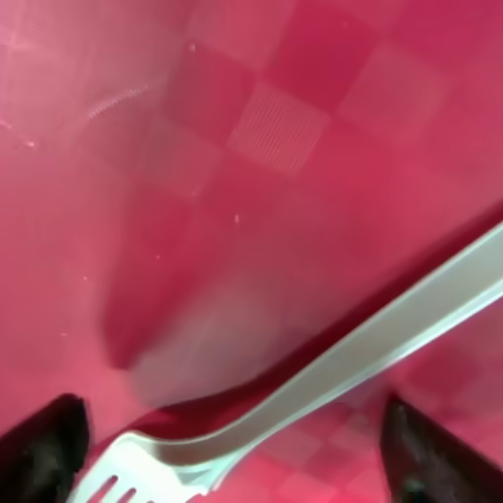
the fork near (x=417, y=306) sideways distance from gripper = right by 3.3 centimetres
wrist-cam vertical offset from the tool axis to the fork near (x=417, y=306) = up by 2.9 centimetres
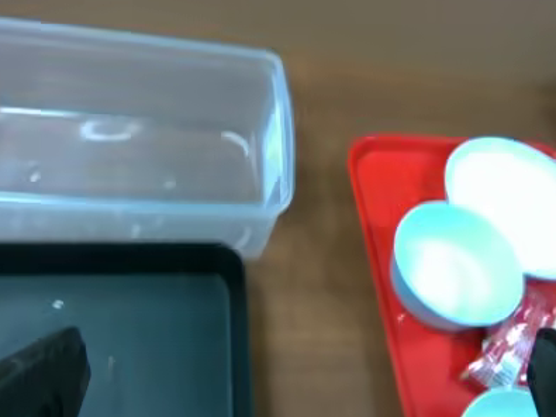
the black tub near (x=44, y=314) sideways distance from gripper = left by 20.0 centimetres
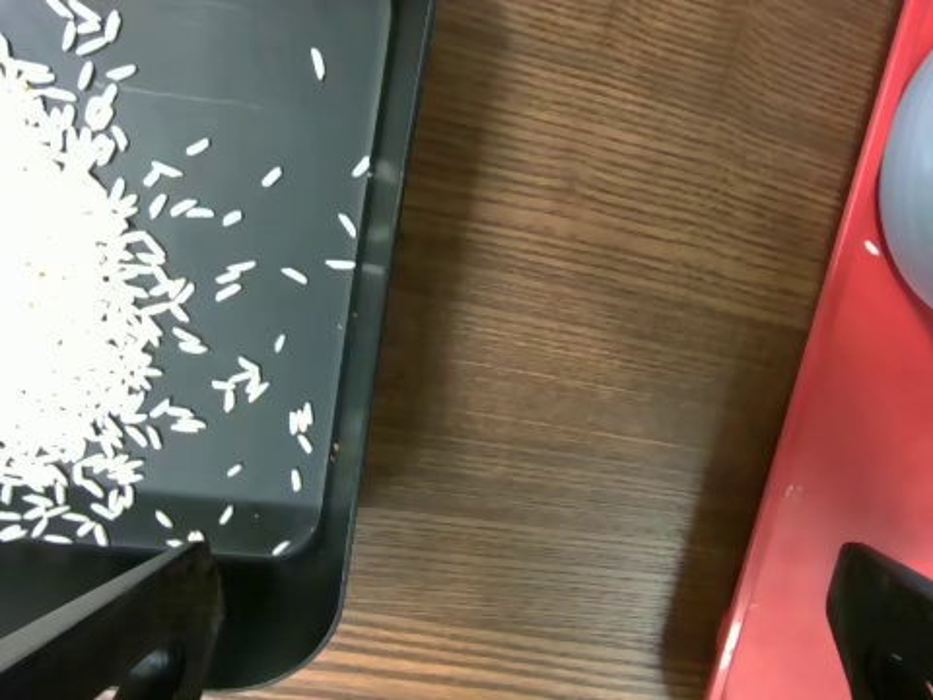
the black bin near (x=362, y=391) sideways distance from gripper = left by 4.2 centimetres
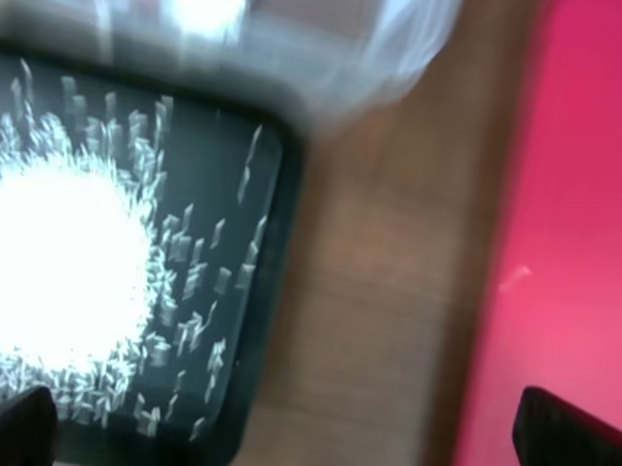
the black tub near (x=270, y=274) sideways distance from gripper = left by 1.1 centimetres
